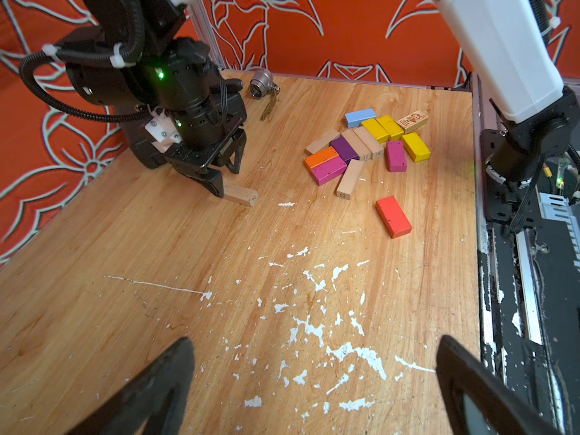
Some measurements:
the red block near (x=394, y=216) z-depth (cm) = 35
the silver metal fitting near (x=261, y=83) camera depth (cm) = 59
depth of the spot at pixel (x=434, y=139) (cm) = 44
